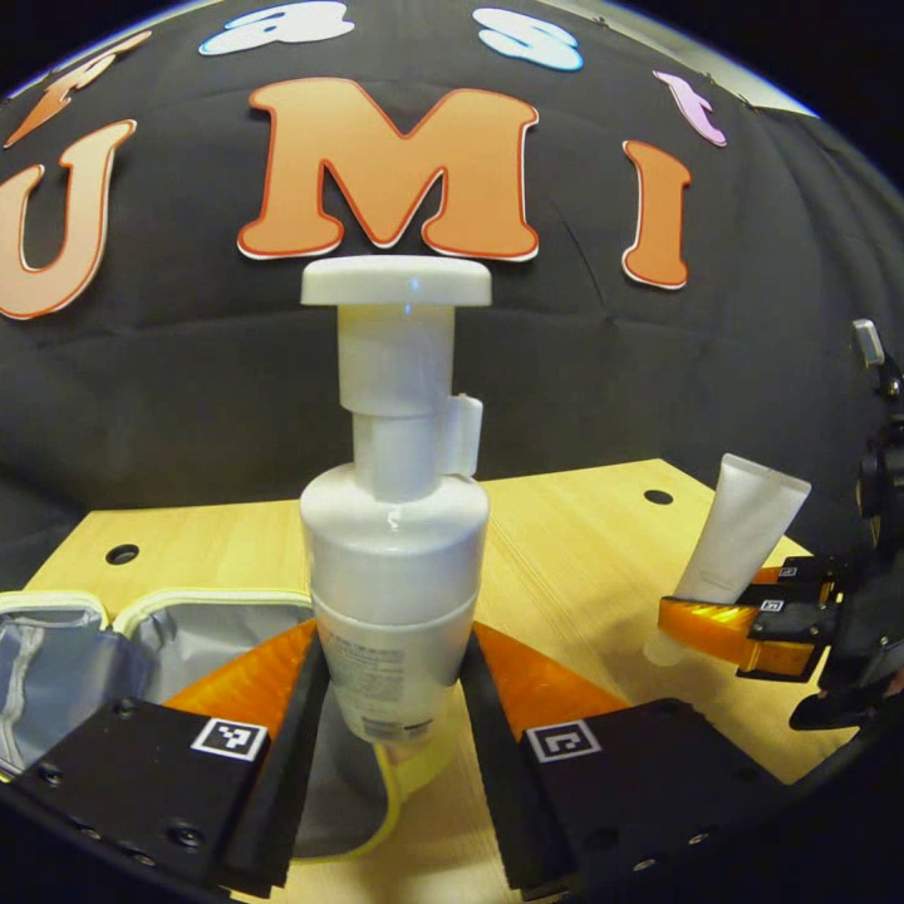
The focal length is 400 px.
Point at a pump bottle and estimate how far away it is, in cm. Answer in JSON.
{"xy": [394, 565], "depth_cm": 8.2}
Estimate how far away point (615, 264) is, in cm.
48.6
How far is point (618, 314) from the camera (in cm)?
53.8
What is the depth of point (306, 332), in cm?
48.0
